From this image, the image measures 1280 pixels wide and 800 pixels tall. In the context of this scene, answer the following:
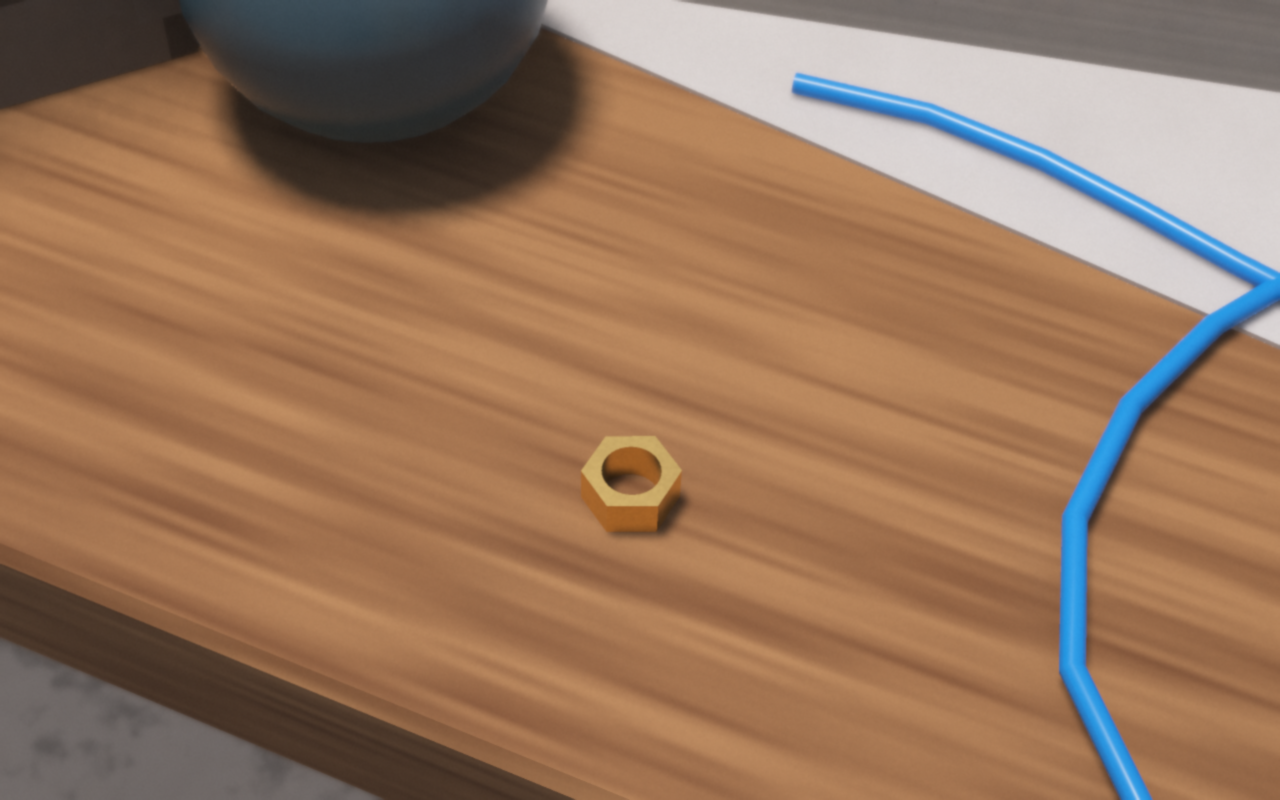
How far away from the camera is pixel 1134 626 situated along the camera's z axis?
262 millimetres

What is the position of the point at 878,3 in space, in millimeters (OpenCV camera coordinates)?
(44, -73, 339)

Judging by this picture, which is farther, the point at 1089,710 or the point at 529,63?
the point at 529,63

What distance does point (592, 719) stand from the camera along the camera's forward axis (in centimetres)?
25.0

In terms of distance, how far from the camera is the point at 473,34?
28.8cm

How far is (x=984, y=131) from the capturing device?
0.32 metres

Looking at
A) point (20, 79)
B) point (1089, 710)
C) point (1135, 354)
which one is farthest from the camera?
point (20, 79)

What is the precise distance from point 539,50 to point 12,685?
836 mm

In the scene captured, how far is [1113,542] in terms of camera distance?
0.27m

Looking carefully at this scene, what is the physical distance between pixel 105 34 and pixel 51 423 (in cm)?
8.0

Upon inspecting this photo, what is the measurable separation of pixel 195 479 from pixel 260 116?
81 millimetres

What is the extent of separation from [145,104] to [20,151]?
0.02 m

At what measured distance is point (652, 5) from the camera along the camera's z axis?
34.7cm

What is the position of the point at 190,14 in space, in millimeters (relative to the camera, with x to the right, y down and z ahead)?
(-72, -62, 294)

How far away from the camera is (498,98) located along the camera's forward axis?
0.33 m

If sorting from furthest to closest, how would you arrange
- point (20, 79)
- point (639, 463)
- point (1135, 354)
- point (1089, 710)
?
point (20, 79) → point (1135, 354) → point (639, 463) → point (1089, 710)

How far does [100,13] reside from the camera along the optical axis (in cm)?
31.9

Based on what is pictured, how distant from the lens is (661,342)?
29.4 cm

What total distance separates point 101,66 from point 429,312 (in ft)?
0.27

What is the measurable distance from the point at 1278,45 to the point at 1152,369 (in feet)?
0.26

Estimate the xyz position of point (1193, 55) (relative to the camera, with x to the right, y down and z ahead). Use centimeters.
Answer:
(10.1, -6.3, 33.3)

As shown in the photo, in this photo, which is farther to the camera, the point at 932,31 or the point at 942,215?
the point at 932,31

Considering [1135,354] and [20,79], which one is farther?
[20,79]
